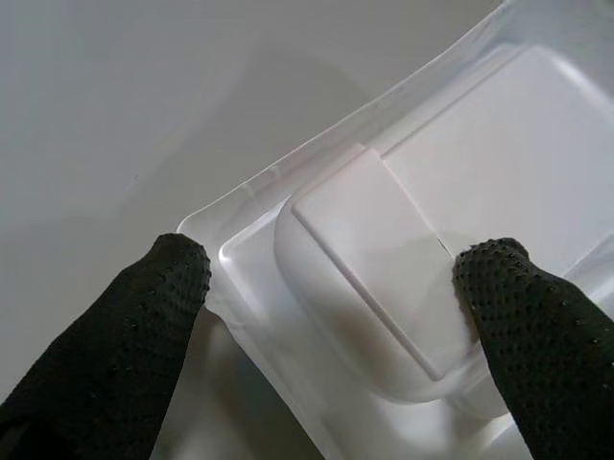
For this image, determine the depth of the point at (290, 387).
Answer:
About 10.2 cm
Estimate how far the point at (182, 314) lies from the point at (572, 344) in the physical scene.
Answer:
About 7.2 cm
The point at (572, 344) — depth?
Answer:
About 6.1 cm
In this picture, how far from the camera is the point at (182, 314)?
Answer:
About 8.2 cm
is the camera less than 20 cm away from the point at (173, 335)
Answer:
Yes
How far does the point at (592, 277) lie from the point of view of this shot?
Answer:
About 10.5 cm
Range to the point at (574, 74)?
Answer:
About 11.6 cm
What's the length of the vector from the point at (290, 387) to the point at (551, 91)?
Answer:
About 11.3 cm
